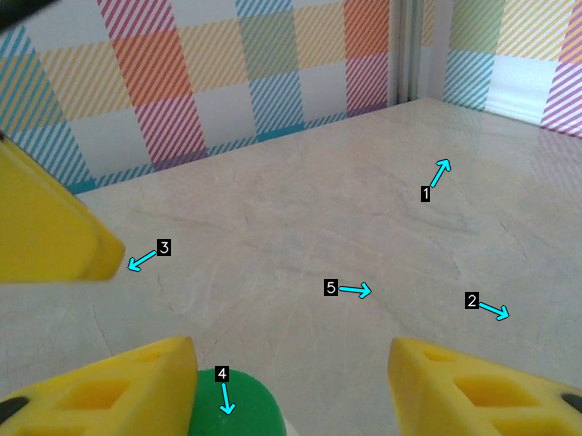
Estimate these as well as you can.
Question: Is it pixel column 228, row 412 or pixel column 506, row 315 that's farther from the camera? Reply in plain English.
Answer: Pixel column 506, row 315 is the farther one.

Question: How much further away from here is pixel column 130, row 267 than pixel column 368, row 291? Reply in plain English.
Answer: Around 2.2 inches, I think.

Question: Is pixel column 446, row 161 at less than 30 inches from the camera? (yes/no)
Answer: yes

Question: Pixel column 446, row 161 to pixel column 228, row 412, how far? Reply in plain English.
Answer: I get 16.0 inches.

